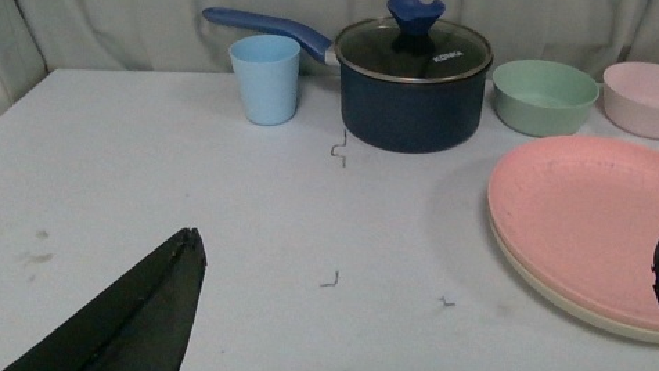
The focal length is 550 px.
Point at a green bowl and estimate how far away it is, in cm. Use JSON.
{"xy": [566, 96], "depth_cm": 65.7}
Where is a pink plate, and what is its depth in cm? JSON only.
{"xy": [582, 205], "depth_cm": 49.6}
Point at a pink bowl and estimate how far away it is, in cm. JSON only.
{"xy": [647, 110], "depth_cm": 59.3}
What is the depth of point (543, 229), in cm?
46.8
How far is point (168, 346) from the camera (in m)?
0.086
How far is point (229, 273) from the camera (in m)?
0.432
